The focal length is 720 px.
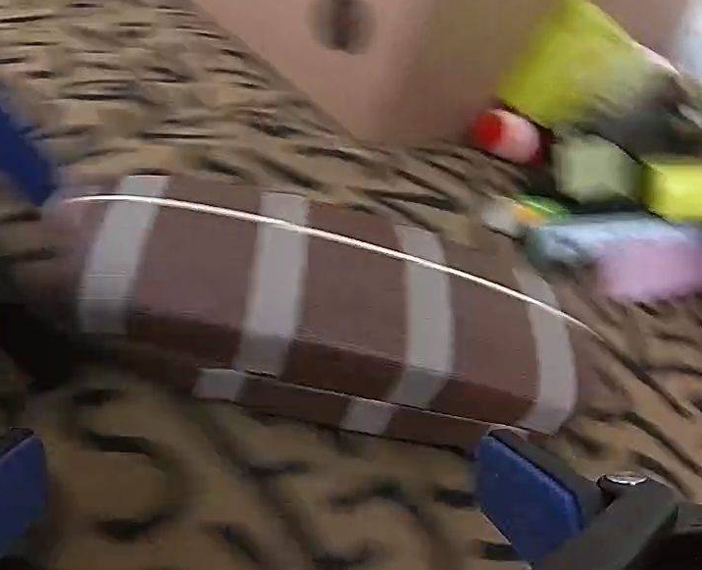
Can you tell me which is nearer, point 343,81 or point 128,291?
point 128,291

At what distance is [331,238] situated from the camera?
202 mm

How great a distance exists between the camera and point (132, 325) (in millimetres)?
172

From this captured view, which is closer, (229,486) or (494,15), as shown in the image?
(229,486)

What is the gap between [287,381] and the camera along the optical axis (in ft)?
0.612

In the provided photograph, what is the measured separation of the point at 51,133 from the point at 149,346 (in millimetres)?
126

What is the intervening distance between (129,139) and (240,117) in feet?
0.195

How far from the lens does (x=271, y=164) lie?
11.55 inches

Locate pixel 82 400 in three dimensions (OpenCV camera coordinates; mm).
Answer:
(-69, 30, 180)

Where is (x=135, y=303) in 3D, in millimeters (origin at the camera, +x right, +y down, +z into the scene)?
(-51, 5, 169)

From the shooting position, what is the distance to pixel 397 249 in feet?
0.689

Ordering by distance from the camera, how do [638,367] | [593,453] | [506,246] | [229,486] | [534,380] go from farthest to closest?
[506,246] → [638,367] → [593,453] → [534,380] → [229,486]

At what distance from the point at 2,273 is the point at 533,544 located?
0.106 meters

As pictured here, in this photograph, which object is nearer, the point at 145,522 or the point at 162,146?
the point at 145,522

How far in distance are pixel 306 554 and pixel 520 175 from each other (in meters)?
0.245

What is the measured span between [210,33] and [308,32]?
7.6 cm

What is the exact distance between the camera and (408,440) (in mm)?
207

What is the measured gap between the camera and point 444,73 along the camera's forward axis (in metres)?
0.324

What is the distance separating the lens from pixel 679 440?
25.3 cm

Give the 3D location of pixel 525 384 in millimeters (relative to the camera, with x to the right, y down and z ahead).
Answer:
(48, 27, 197)

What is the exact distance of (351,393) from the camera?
19.0cm

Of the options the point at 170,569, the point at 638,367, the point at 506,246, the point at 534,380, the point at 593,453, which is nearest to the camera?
the point at 170,569

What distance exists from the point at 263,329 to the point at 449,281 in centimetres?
6.1
